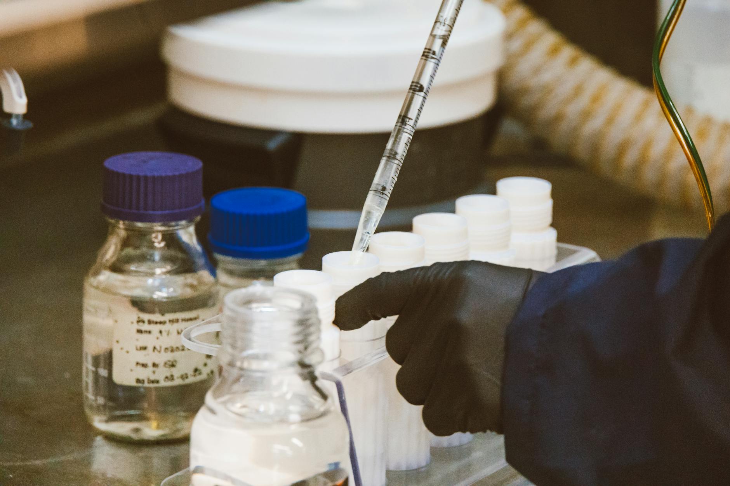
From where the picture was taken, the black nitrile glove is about 0.66 m away.
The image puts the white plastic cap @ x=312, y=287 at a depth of 0.64 m.
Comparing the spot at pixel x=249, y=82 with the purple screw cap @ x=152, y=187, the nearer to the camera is the purple screw cap @ x=152, y=187.
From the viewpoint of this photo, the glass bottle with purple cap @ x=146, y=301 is 0.74 m away.
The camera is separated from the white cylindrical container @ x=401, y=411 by 0.70 m.
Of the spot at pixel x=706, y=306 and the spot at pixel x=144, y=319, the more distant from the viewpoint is the spot at pixel x=144, y=319.
